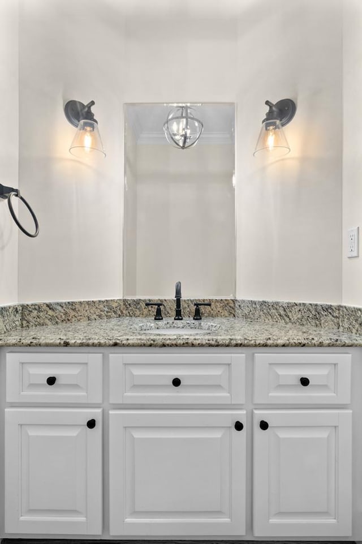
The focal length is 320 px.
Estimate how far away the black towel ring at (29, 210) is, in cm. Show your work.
Opposite edges: (10, 193), (35, 237)
True span ≈ 22.9 cm
Span in the image = √((35 - 10)² + (237 - 193)²) = 51 px
Depth = focal length · true span / span in the image = 320 · 22.9 / 51 = 143.7 cm
